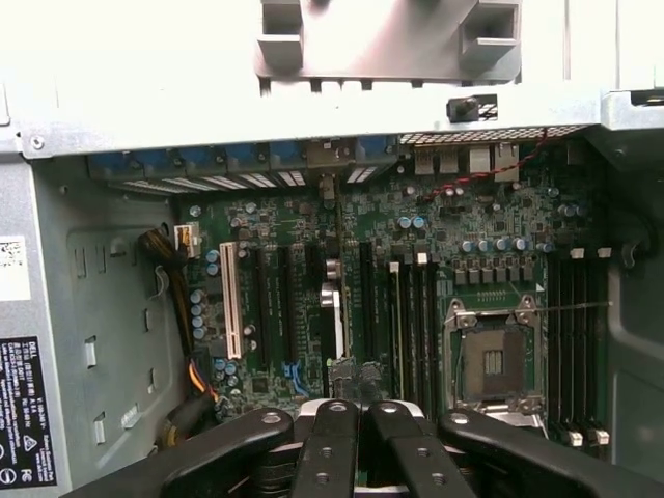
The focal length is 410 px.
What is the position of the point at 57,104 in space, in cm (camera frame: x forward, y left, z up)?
(31.2, 21.1, 11.6)

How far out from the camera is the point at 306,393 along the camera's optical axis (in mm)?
316

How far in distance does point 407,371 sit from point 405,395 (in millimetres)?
19

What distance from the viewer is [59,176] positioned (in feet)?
0.572

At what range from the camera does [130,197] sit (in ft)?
0.783

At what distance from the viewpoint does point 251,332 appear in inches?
12.05

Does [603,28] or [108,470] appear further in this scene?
[603,28]

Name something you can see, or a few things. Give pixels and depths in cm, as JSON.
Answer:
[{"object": "motherboard", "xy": [457, 260], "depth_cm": 31.1}]

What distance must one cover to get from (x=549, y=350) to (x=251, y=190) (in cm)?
26.1

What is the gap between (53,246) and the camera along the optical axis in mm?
169

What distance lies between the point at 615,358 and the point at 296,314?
9.81 inches

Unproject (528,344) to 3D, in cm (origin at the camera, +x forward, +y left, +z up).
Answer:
(31.8, -15.5, -7.1)

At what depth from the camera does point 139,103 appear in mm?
152

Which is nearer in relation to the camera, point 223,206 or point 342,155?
point 342,155

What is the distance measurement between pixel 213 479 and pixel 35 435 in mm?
130

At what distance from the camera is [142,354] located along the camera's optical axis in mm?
247

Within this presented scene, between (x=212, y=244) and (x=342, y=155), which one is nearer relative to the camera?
(x=342, y=155)

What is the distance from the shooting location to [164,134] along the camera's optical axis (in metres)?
0.154
